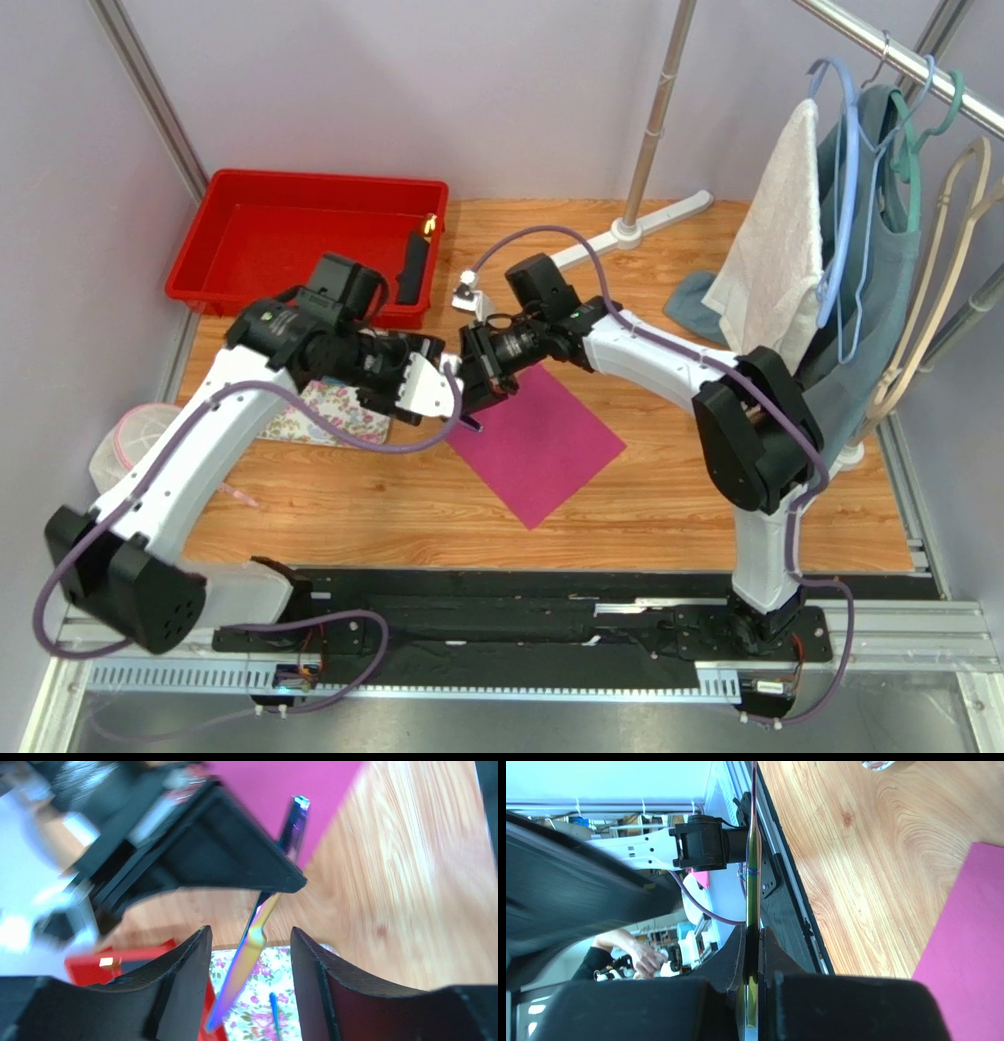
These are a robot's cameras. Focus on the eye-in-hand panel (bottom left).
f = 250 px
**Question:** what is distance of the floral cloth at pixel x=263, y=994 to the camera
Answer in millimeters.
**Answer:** 401 millimeters.

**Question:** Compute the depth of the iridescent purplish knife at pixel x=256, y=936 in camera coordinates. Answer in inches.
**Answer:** 7.6 inches.

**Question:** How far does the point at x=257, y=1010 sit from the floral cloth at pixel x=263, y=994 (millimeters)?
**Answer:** 36 millimeters.

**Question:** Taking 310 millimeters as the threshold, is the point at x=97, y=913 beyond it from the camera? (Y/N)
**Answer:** N.

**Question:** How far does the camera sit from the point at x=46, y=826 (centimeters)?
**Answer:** 51.8 centimeters.

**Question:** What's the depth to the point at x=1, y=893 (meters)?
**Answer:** 0.467 meters.

